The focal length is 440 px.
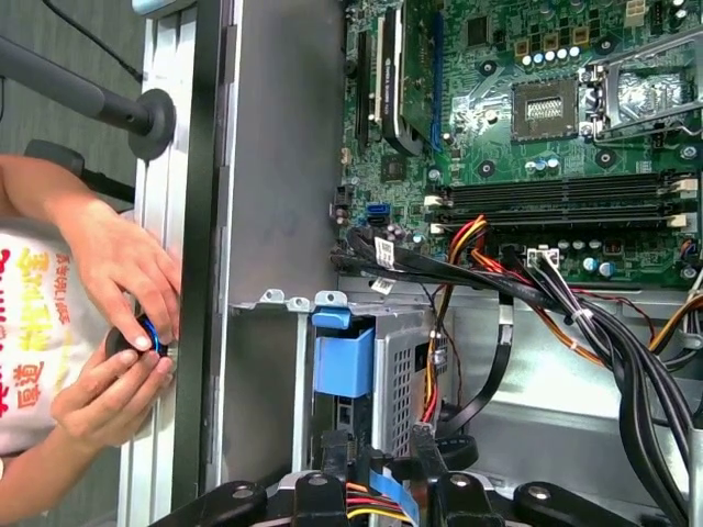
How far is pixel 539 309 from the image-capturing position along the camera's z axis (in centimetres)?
26.5

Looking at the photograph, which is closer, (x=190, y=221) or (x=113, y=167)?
(x=190, y=221)

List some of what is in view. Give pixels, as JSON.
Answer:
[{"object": "blue flat wire", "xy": [394, 490]}]

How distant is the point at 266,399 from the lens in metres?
0.283

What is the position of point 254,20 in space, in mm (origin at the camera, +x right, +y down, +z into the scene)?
(-53, -138, 241)

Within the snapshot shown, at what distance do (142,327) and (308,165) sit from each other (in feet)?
0.796

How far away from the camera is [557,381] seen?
0.300 metres

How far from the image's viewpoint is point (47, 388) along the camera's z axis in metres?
0.618

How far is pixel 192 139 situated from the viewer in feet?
0.753

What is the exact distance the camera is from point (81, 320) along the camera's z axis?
2.089 feet

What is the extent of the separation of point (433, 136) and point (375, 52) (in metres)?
0.100

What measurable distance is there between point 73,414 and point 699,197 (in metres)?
0.532

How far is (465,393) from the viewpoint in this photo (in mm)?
327

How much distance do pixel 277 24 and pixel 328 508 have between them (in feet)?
0.890

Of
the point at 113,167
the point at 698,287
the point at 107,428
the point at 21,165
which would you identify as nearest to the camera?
the point at 698,287

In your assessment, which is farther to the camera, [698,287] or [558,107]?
[558,107]

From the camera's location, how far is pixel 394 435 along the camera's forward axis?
222mm

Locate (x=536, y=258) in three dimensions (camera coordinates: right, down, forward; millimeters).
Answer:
(116, -6, 270)
